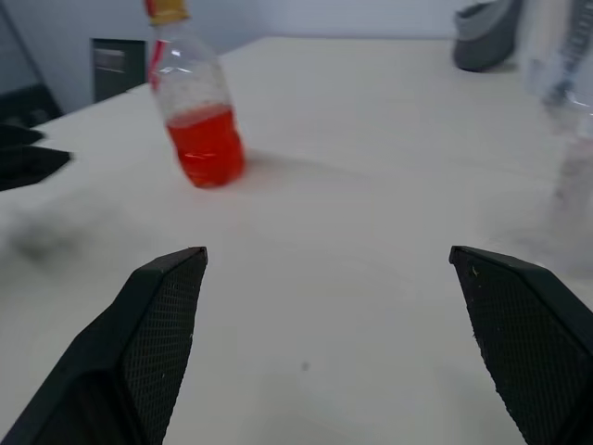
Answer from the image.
What's the range from the camera to the spot at pixel 466,284, in centimeters? Format: JSON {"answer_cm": 9.6}
What depth would a depth sensor at the camera report for the whole bottle at pixel 193,110, in centimeters? Format: JSON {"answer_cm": 30.5}
The whole bottle at pixel 193,110 to the spot at pixel 544,410, how far, in centimeters? Format: JSON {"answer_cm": 30.1}
dist the spot at pixel 533,418 to the spot at pixel 179,31, in centimeters? Format: JSON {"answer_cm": 30.0}
Would you say the spot at pixel 179,31 is behind the spot at pixel 540,324, depth-wise, from the camera's view? Format: JSON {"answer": true}
Tell which is farther away: the spot at pixel 472,253 or the spot at pixel 533,418. Format: JSON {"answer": "spot at pixel 472,253"}
